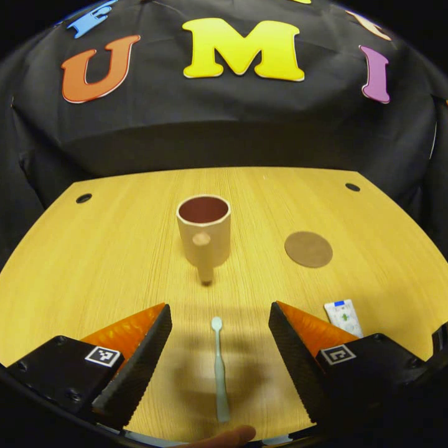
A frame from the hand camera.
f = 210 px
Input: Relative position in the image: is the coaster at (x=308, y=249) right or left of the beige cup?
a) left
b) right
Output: b
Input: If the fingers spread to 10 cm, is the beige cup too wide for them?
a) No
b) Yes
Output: a
